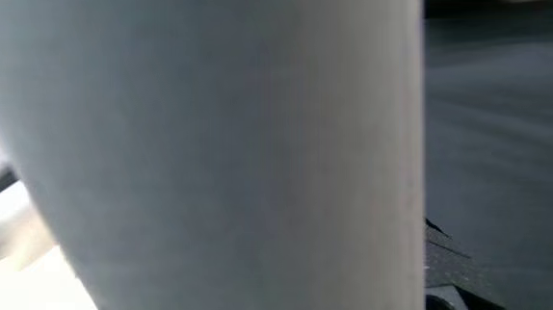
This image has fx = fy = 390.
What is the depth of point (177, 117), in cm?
4.7
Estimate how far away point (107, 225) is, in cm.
5.4
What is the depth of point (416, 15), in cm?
5.5
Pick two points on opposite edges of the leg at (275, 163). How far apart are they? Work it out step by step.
Physical size ~ 6.1 cm
Edge pixels: (13, 163), (422, 163)
Size in the image = 422 - 13 = 409 px
